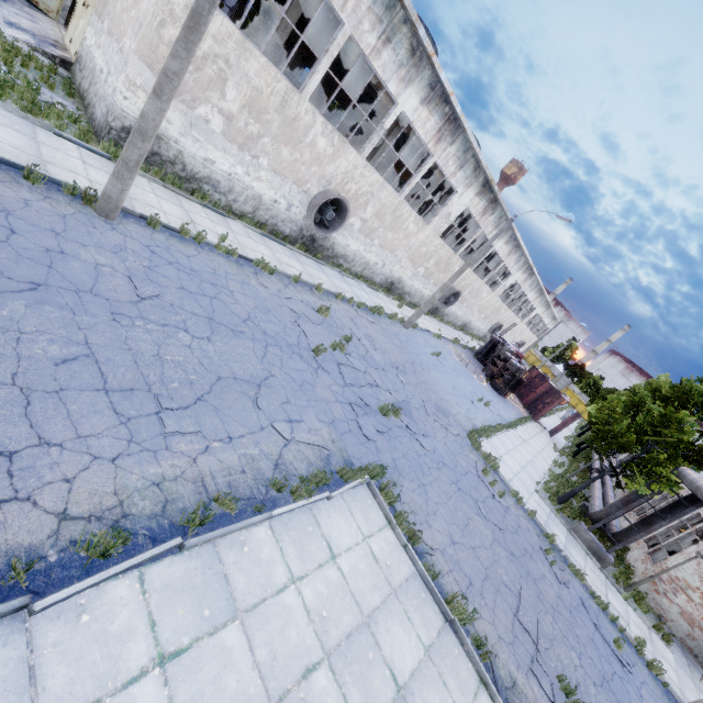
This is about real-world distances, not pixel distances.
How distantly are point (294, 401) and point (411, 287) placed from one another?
21335mm

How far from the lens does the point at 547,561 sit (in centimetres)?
1199

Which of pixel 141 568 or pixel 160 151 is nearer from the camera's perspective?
pixel 141 568

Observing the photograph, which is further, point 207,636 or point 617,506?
point 617,506

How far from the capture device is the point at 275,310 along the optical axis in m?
11.5

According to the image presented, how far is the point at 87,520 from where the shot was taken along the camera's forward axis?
4.14 m

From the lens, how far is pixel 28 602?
3.27m

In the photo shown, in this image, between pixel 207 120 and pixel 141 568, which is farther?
pixel 207 120

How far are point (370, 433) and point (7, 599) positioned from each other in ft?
25.0

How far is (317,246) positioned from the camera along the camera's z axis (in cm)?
1947

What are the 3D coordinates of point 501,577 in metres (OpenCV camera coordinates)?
(3.99, 6.00, 9.34)

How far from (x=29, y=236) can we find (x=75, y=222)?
4.59ft

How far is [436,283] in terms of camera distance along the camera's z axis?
29859 mm

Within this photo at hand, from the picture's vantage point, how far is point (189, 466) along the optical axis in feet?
18.1

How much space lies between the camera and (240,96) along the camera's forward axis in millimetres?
12234

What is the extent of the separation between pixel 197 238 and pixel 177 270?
237cm

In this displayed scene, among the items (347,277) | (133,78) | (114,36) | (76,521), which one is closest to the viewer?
(76,521)

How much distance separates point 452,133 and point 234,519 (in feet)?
67.1

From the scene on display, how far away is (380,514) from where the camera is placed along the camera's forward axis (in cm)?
781

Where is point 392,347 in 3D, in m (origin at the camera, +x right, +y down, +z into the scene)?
(2.06, -0.19, 17.55)

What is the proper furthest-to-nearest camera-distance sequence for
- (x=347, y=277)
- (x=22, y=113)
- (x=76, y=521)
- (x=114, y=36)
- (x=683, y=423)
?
(x=347, y=277), (x=683, y=423), (x=114, y=36), (x=22, y=113), (x=76, y=521)

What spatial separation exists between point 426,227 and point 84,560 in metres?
23.5

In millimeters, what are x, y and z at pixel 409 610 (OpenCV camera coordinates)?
(1057, 4743, 6445)
